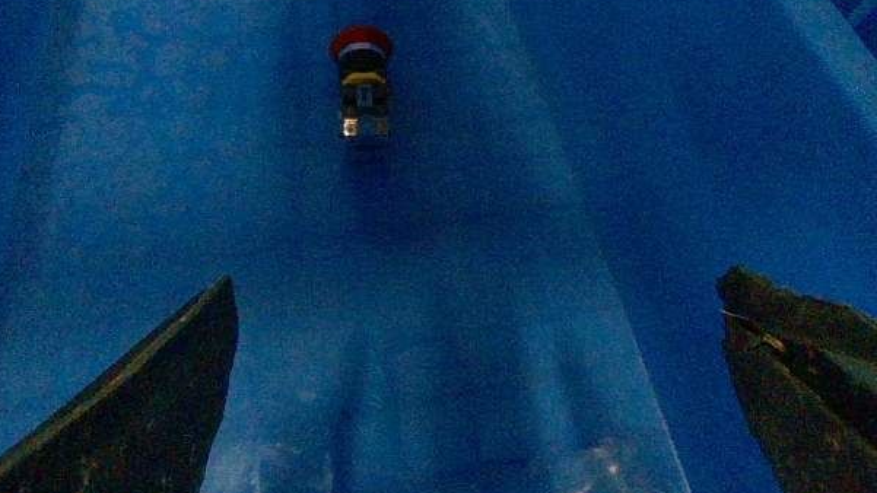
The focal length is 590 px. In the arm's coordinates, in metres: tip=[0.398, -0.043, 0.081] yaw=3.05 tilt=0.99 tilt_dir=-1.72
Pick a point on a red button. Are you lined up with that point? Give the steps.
Red button: pixel (362, 83)
Spot straight below the gripper: (413, 405)
Offset right in the image ≈ -0.025 m
Offset up in the image ≈ 0.167 m
Image right, in the arm's axes = (cos(yaw), sin(yaw)) = (cos(3.05), sin(3.05)) = (-0.996, 0.091)
Image up, in the arm's axes = (-sin(yaw), cos(yaw)) = (-0.091, -0.996)
Move = offset right * image right + offset up * image up = -0.025 * (-0.996, 0.091) + 0.167 * (-0.091, -0.996) = (0.010, -0.169) m
Target = tip + move = (0.398, -0.043) + (0.010, -0.169) = (0.408, -0.212) m
Length of the move = sqrt(0.010^2 + (-0.169)^2) = 0.169 m
Lined up (within 0.02 m)? 0.169 >= 0.02, so no
